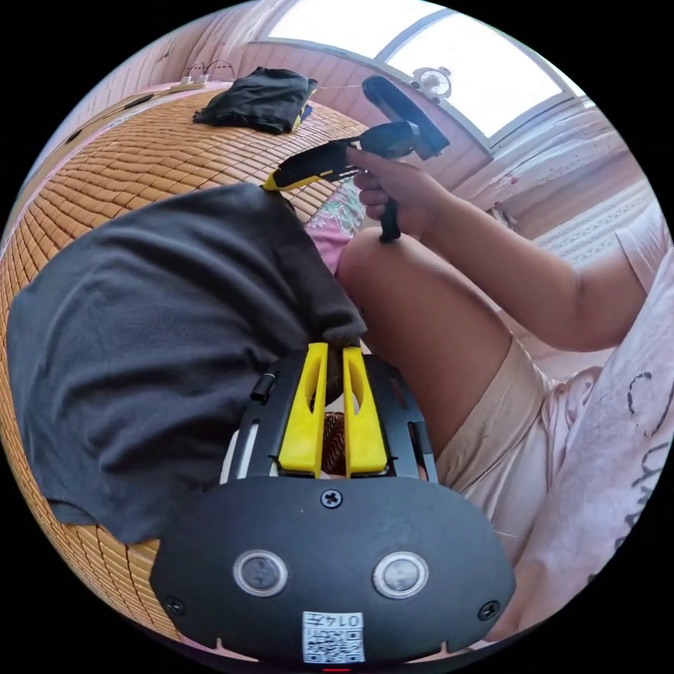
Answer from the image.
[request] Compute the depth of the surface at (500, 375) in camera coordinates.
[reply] 15 centimeters
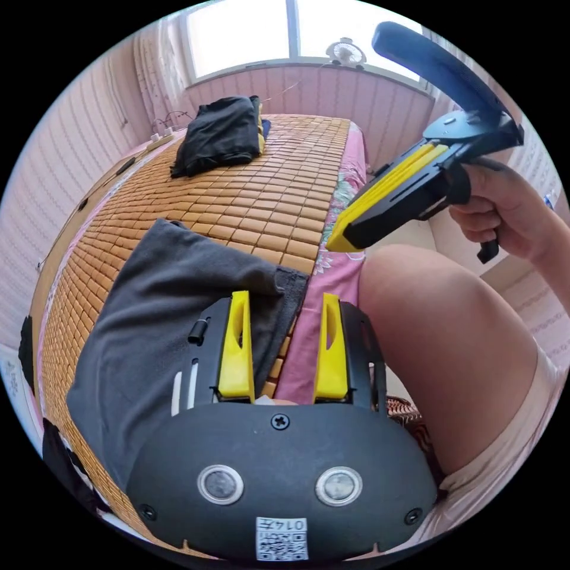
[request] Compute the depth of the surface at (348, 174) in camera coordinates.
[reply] 29 centimeters
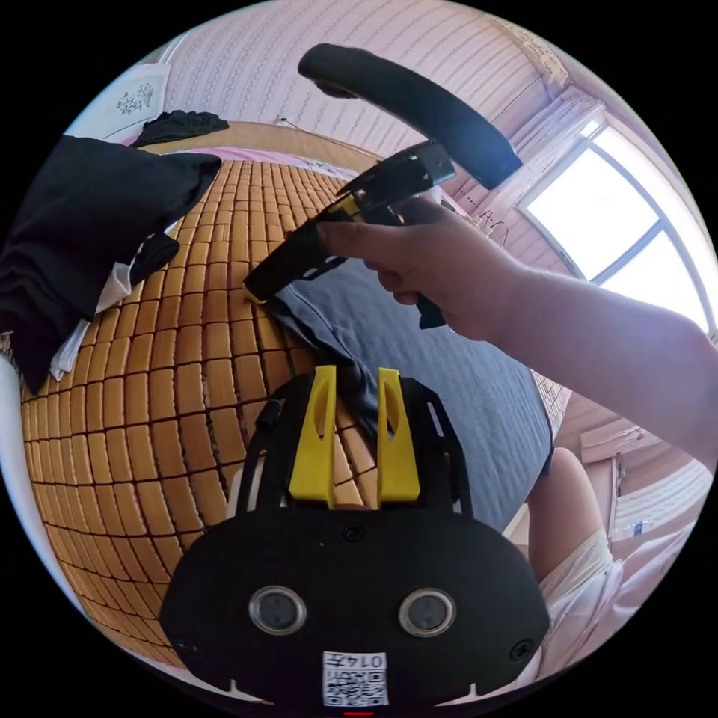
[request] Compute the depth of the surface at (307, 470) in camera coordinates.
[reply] 7 centimeters
